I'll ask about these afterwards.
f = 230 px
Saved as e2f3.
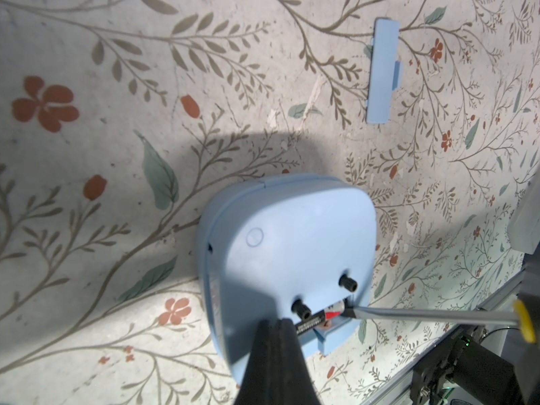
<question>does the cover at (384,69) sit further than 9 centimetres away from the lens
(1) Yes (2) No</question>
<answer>1</answer>
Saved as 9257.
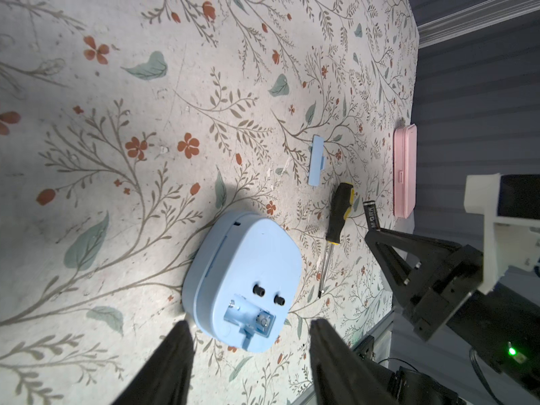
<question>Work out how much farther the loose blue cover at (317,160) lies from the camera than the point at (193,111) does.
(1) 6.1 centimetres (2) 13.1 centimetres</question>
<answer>2</answer>
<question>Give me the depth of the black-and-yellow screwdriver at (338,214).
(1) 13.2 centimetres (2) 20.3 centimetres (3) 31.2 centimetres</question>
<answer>3</answer>
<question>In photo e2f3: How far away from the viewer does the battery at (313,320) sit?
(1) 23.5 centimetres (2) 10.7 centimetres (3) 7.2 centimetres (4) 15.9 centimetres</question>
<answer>2</answer>
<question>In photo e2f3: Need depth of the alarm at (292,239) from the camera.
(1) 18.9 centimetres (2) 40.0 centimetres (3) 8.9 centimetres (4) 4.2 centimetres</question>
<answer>3</answer>
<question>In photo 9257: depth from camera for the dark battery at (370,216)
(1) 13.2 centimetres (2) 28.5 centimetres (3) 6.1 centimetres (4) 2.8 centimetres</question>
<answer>2</answer>
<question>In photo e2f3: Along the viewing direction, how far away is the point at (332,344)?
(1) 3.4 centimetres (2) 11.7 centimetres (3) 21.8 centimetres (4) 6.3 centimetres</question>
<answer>2</answer>
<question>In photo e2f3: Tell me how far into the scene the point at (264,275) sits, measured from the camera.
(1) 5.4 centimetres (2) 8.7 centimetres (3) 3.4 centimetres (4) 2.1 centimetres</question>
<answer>2</answer>
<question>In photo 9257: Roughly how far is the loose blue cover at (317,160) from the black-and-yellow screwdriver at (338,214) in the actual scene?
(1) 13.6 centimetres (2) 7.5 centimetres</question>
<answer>2</answer>
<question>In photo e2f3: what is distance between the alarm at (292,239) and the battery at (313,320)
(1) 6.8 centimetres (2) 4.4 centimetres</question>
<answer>2</answer>
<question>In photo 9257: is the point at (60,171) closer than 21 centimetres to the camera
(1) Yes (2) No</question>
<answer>1</answer>
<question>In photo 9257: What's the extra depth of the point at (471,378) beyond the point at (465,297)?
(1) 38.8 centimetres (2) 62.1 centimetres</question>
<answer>1</answer>
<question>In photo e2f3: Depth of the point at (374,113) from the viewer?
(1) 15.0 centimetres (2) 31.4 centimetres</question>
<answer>1</answer>
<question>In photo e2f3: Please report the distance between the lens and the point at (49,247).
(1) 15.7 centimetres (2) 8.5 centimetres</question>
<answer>2</answer>
